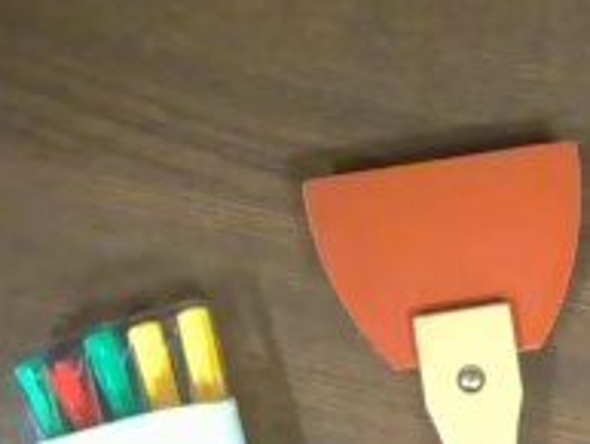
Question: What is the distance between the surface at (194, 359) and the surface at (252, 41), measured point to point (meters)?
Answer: 0.119

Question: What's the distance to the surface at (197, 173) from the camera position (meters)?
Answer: 0.382

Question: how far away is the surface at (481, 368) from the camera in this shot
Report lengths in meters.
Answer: 0.340

